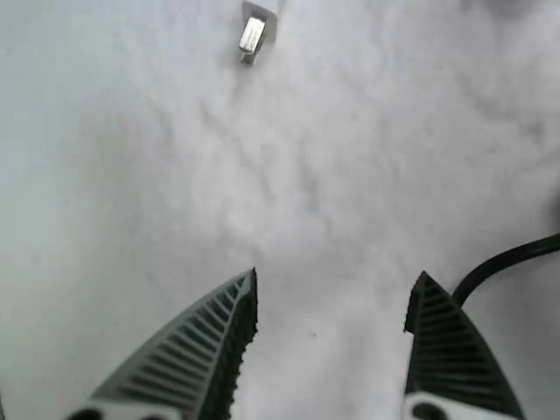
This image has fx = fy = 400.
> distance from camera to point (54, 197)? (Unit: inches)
The depth is 6.7 in.
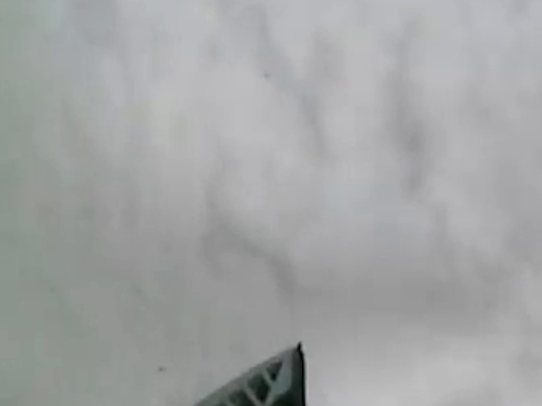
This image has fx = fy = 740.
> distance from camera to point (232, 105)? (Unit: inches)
The depth is 5.2 in.
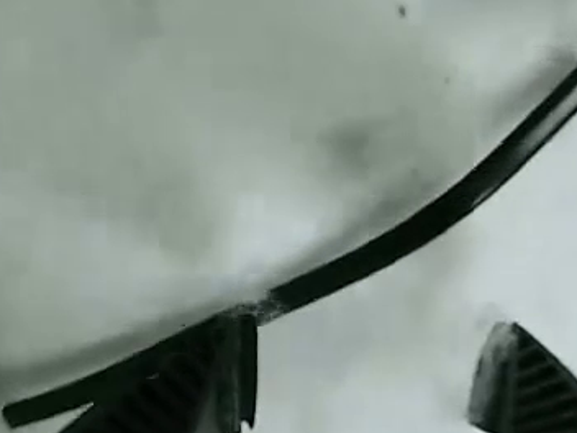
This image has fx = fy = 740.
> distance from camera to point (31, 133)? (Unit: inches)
The depth is 5.2 in.
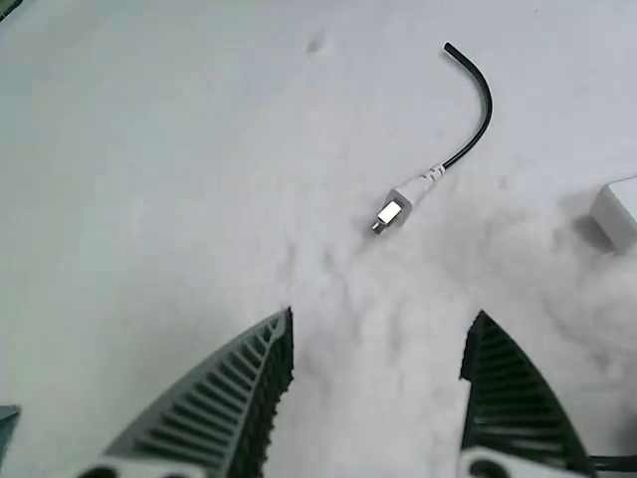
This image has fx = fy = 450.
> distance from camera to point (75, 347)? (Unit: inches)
The depth is 8.1 in.
